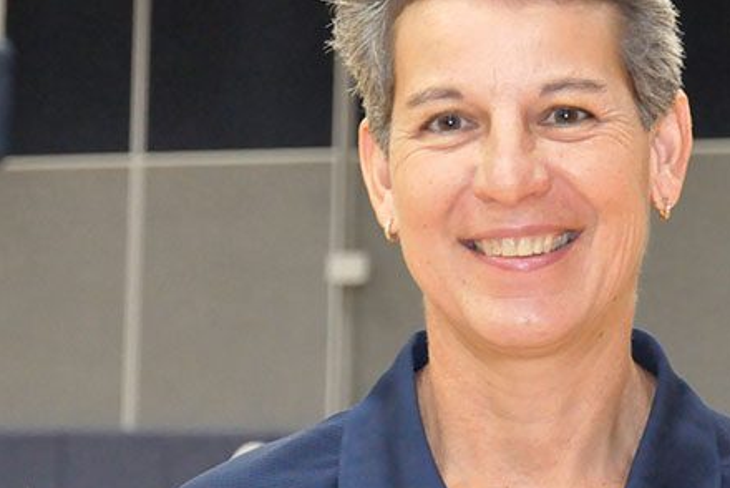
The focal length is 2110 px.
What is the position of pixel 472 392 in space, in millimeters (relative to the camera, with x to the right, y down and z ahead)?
(106, 147, 2083)

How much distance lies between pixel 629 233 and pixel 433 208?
0.62 ft

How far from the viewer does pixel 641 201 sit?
2039 mm

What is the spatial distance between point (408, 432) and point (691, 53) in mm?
6937

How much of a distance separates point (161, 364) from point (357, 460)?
7421 millimetres

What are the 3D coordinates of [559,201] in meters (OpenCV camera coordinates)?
(0.18, -0.04, 1.96)

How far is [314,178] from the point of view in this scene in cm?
935

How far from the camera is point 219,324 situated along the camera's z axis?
30.9ft

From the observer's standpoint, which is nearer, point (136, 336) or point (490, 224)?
point (490, 224)

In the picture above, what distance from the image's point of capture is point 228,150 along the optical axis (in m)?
9.50

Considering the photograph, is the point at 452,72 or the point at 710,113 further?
the point at 710,113

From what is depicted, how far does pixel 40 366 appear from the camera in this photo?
31.6ft

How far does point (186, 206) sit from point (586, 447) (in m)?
7.52

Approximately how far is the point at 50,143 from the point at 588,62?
7.94 meters

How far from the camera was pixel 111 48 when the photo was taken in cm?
970

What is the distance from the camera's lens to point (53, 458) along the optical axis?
931 cm

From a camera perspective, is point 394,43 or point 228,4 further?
point 228,4

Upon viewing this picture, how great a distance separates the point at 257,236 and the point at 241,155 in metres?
0.38

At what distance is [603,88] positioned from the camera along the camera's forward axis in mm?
1975

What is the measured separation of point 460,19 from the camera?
6.47 ft

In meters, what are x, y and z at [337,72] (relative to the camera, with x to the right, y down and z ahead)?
(-0.12, -0.76, 9.38)
